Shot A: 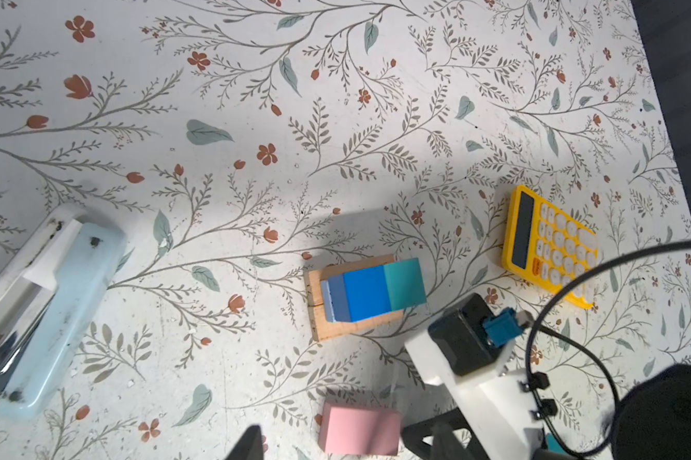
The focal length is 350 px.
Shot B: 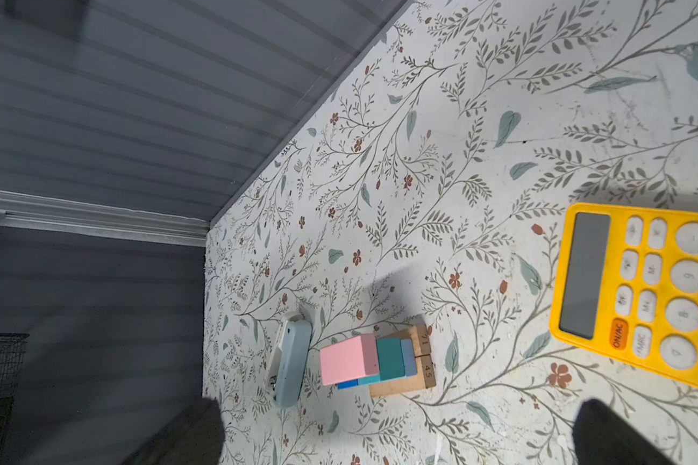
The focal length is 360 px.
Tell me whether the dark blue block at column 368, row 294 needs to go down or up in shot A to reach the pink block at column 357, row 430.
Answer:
down
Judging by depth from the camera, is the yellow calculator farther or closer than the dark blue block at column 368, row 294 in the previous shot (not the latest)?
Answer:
farther
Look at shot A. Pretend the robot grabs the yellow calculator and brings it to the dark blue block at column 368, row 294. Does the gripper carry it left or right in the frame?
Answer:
left
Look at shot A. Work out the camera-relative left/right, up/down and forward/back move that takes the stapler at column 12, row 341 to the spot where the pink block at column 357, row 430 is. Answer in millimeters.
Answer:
right: 182 millimetres, down: 80 millimetres and forward: 76 millimetres
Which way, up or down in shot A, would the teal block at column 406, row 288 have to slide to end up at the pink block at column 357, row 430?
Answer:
down
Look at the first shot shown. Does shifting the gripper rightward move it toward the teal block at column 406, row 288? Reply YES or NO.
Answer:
YES
